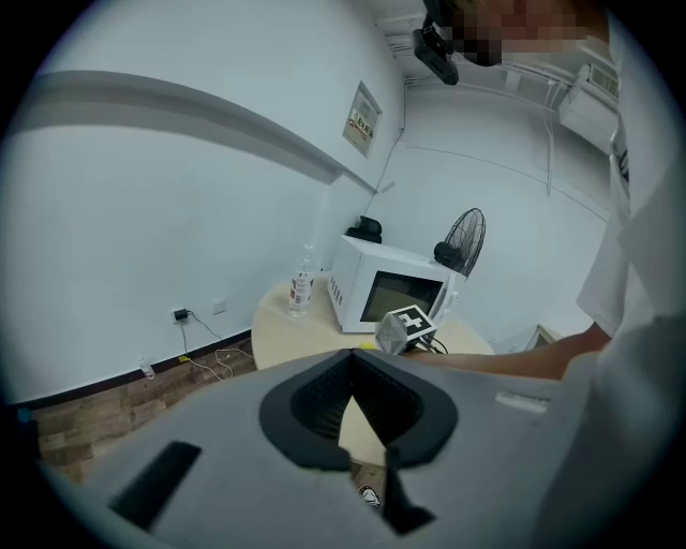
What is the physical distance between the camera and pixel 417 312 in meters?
0.27

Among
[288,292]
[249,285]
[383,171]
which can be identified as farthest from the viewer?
[383,171]

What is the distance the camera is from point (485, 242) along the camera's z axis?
4.149 feet

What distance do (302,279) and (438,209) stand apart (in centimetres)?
164.2

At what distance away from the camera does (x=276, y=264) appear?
1.18m

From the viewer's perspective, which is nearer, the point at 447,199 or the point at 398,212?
the point at 447,199

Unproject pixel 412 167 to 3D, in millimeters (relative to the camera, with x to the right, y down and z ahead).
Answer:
(736, -1172, 1559)

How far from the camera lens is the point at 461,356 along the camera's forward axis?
0.22 meters

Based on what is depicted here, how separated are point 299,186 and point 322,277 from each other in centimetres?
72.6

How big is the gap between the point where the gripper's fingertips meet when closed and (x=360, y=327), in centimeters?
38.2

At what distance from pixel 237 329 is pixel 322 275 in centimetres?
84.1

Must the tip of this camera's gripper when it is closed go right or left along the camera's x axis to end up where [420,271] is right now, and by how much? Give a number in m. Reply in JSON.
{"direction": "right", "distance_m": 0.211}

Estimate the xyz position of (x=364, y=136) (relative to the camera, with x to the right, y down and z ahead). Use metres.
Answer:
(0.164, -1.210, 1.190)

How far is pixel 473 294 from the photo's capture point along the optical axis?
134.8 centimetres

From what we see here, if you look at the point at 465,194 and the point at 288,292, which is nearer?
the point at 288,292

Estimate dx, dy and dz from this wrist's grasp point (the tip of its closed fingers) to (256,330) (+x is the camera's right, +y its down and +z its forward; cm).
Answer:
(-24.8, 10.4, 27.6)

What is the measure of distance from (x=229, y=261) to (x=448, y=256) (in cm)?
150.8

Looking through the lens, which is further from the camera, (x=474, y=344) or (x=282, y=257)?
(x=282, y=257)

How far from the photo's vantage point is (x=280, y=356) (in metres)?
0.33

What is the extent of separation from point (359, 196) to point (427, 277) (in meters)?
1.35

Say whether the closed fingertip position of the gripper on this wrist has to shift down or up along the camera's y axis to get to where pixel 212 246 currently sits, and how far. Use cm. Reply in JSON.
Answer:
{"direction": "up", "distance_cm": 19.8}

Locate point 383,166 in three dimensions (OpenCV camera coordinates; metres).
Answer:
(0.415, -1.198, 1.625)

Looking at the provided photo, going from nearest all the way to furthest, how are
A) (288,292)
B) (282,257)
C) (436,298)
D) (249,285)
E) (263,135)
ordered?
(436,298) → (288,292) → (263,135) → (249,285) → (282,257)

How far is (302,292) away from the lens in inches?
18.02

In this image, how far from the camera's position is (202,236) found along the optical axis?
2.216ft

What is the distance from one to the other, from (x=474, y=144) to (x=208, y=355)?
120.75 inches

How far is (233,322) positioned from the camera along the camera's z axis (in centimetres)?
101.1
